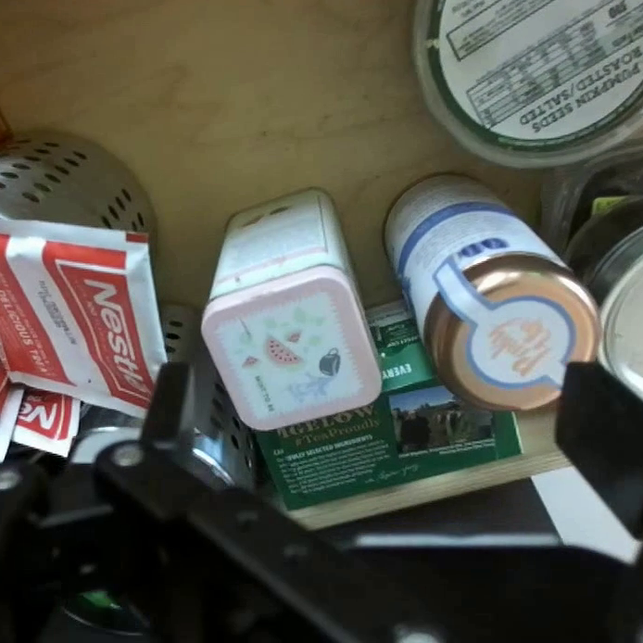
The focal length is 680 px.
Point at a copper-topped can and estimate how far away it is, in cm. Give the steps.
Position in the image: (504, 308)
Opposite edges: (427, 346), (539, 238)
Apparent span = √((539 - 427)² + (346 - 238)²) = 156 px
Real span ≈ 6.4 cm
Depth = focal length · real span / apparent span = 680 · 6.4 / 156 = 27.9 cm
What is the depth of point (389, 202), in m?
0.384
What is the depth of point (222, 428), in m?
0.342
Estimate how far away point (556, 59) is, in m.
0.288
